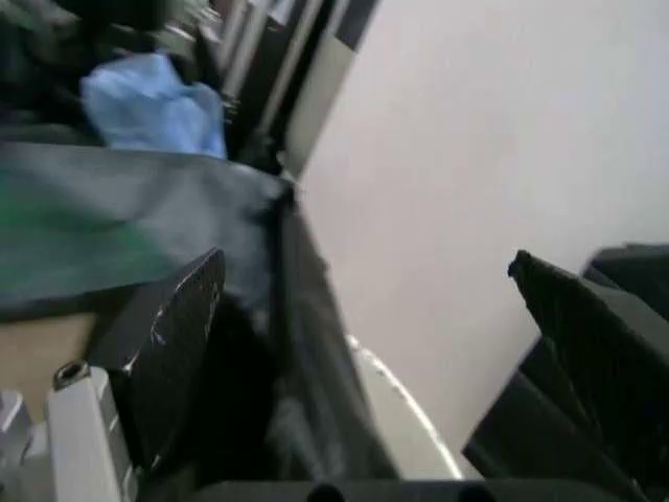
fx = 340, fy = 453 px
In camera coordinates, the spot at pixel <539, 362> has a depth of 443 mm.
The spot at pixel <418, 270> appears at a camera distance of 609 mm.
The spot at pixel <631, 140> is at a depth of 425 mm.
